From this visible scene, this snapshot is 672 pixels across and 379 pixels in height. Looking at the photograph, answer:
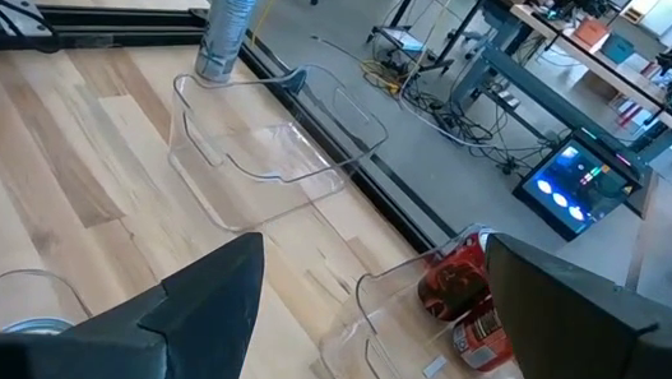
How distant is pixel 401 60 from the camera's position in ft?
10.595

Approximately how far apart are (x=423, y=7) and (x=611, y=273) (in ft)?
8.254

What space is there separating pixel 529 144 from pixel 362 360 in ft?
9.811

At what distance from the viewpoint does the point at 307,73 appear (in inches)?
29.30

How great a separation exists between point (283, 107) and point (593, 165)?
7.669 ft

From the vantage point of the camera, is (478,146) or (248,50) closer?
(248,50)

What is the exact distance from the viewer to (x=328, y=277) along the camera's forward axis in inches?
19.54

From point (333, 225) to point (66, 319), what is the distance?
31.4cm

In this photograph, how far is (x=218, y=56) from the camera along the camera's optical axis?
629 millimetres

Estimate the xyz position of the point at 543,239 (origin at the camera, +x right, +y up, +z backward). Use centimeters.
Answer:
(124.0, -29.6, -247.1)

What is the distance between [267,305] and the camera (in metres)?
0.437

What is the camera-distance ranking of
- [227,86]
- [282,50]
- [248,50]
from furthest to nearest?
[282,50], [248,50], [227,86]

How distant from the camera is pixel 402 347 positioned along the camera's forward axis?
1.559 ft

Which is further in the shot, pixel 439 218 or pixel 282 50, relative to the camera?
pixel 282 50

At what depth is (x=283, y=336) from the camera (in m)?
0.422

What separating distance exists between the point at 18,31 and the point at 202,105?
23.6cm

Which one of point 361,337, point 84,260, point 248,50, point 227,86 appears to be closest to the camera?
point 84,260

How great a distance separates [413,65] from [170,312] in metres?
3.306

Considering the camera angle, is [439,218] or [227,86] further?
[439,218]

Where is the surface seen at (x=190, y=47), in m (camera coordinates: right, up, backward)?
(-0.246, 0.240, -0.694)

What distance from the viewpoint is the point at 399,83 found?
306.9 cm

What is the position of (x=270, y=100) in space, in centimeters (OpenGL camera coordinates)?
(-10.9, 15.0, -69.4)

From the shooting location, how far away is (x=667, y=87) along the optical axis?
8.409ft
